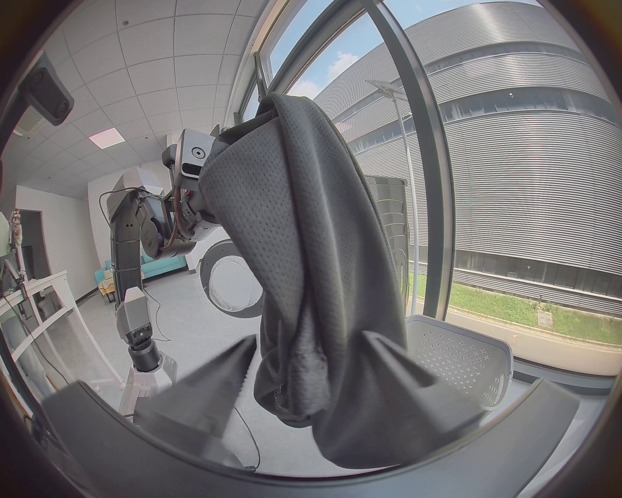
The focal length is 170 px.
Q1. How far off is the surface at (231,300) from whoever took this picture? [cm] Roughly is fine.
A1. Relative to the camera, the surface at (231,300) sits at a depth of 87 cm.

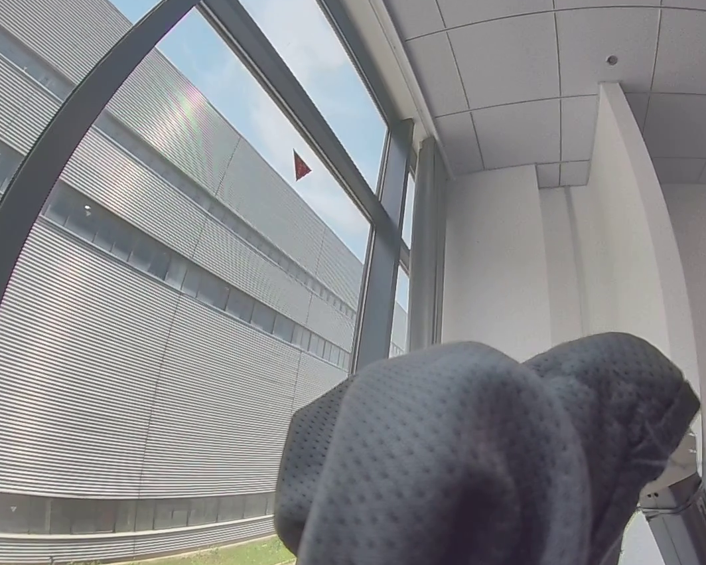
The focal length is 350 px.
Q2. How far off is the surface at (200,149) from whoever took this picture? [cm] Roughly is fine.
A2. Relative to the camera, the surface at (200,149) sits at a depth of 92 cm.

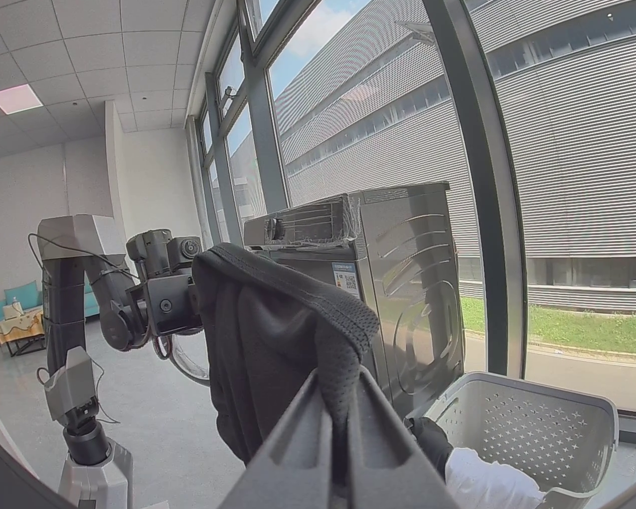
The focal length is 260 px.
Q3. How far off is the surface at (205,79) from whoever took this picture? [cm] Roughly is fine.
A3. Relative to the camera, the surface at (205,79) sits at a depth of 284 cm.

